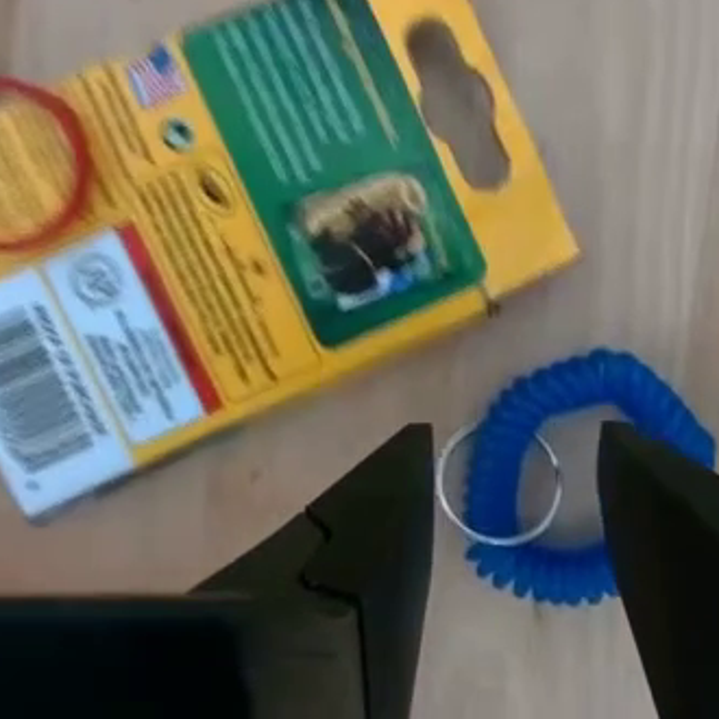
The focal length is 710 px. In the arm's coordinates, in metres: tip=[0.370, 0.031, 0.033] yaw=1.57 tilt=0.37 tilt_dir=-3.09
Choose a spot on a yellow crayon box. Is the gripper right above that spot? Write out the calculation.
Yellow crayon box: pixel (216, 218)
Going straight down, the gripper lands at: (504, 430)
Offset right in the image ≈ -0.052 m
Offset up in the image ≈ 0.039 m
Image right, in the arm's axes = (cos(yaw), sin(yaw)) = (cos(1.57), sin(1.57)) = (0.001, 1.000)
Image up, in the arm's axes = (-sin(yaw), cos(yaw)) = (-1.000, 0.001)
Move = offset right × image right + offset up × image up = -0.052 × (0.001, 1.000) + 0.039 × (-1.000, 0.001) = (-0.039, -0.052) m
Target = tip + move = (0.370, 0.031) + (-0.039, -0.052) = (0.331, -0.021) m
Distance to move = √((-0.039)² + (-0.052)²) = 0.065 m
Lined up (within 0.02 m)? 0.065 ≥ 0.02, so no
